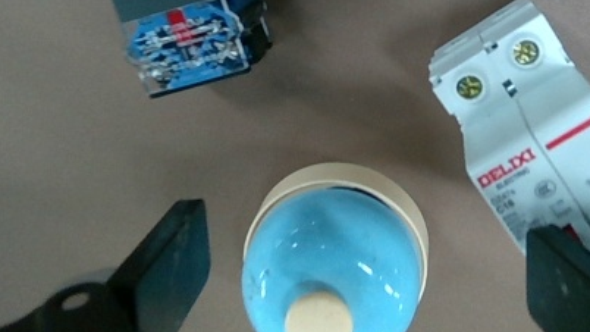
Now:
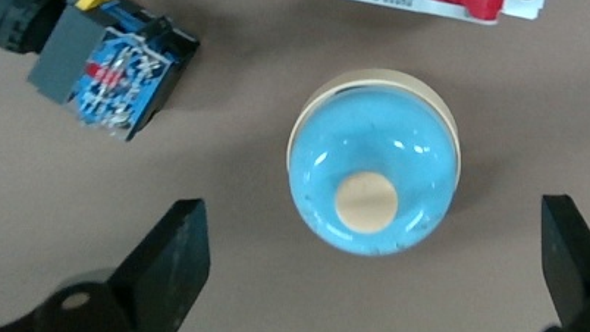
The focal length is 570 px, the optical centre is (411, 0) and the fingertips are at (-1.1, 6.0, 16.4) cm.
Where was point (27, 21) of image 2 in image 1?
out of view
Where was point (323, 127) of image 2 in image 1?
[319, 212]
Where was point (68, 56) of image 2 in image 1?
out of view
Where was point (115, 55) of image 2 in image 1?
[206, 21]
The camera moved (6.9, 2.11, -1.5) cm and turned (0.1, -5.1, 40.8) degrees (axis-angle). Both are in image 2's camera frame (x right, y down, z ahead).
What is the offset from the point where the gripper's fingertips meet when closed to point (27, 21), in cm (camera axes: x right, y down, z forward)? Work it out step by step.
In image 1: out of view, so can't triangulate
Depth ≈ 18.2 cm
Right of the camera = (x − centre x) × depth ÷ focal length = (27 − 411) × 18.2 ÷ 570 = -12.3 cm
Down from the camera = (y − centre y) × depth ÷ focal length = (21 − 0) × 18.2 ÷ 570 = 0.7 cm
Offset = (right, down, depth) − fingertips = (-12.3, 0.7, 18.2) − (-1.1, 6.0, 16.4) = (-11.2, -5.3, 1.8) cm
Between the fingers? no
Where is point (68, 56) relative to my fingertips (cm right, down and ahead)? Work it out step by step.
In image 1: out of view, so can't triangulate
Depth ≈ 18.3 cm
Right of the camera = (x − centre x) × depth ÷ focal length = (68 − 411) × 18.3 ÷ 570 = -11.0 cm
Down from the camera = (y − centre y) × depth ÷ focal length = (56 − 0) × 18.3 ÷ 570 = 1.8 cm
Offset = (right, down, depth) − fingertips = (-11.0, 1.8, 18.3) − (-1.1, 6.0, 16.4) = (-9.9, -4.2, 1.9) cm
Between the fingers? no
